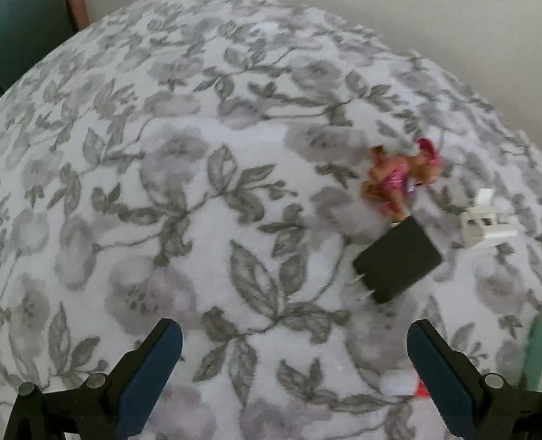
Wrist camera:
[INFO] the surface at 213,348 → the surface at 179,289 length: 1.8 inches
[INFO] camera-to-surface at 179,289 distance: 7.2 inches
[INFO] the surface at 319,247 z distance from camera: 7.9 inches
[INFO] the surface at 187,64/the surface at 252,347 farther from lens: the surface at 187,64
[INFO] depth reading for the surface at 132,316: 6.8 inches
